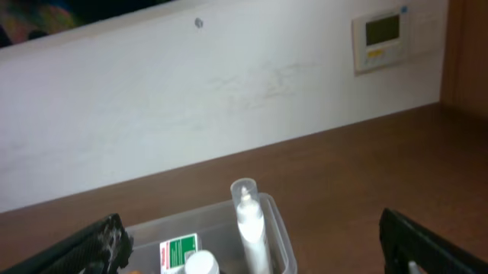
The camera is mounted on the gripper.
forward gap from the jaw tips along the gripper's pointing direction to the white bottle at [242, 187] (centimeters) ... 16.1
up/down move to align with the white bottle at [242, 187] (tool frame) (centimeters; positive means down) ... 10.0
